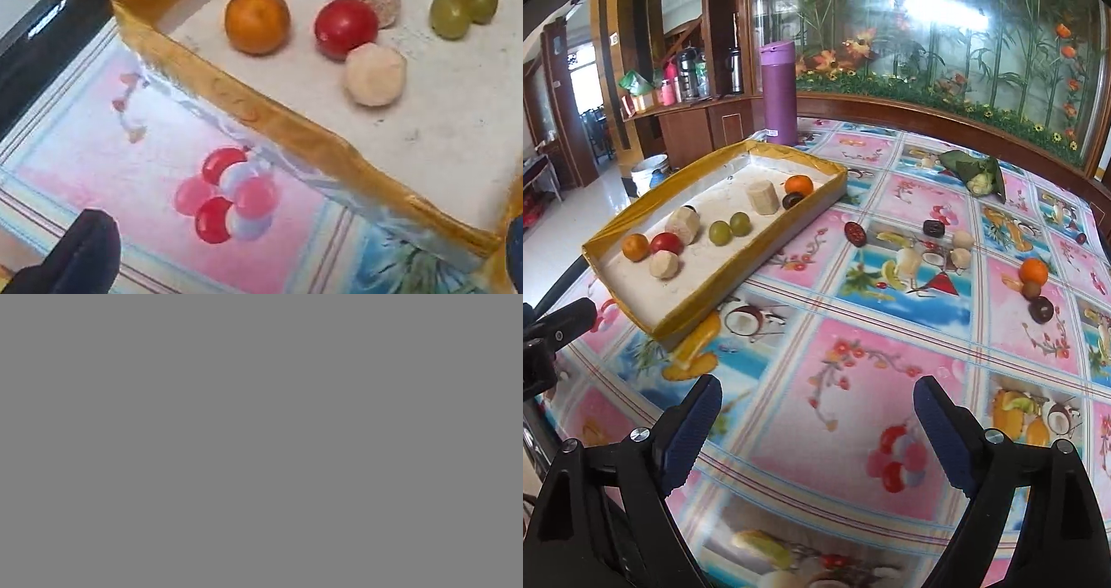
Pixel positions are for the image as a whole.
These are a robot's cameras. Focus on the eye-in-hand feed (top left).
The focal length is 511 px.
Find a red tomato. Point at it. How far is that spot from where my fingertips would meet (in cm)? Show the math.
Where the fingertips would meet: at (309, 204), depth: about 13.1 cm
Red tomato: at (346, 29), depth: about 23.6 cm
Ahead = object depth - fingertip depth = 23.6 - 13.1 = 10.5 cm
Right of the fingertips: about 1.7 cm
Down from the fingertips: about -5.4 cm
Total distance = sqrt(ahead^2 + right^2 + down^2) = sqrt(10.5^2 + 1.7^2 + (-5.4)^2) = 11.9 cm
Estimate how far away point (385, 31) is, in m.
0.270
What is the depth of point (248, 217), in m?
0.192
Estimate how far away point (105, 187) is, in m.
0.192
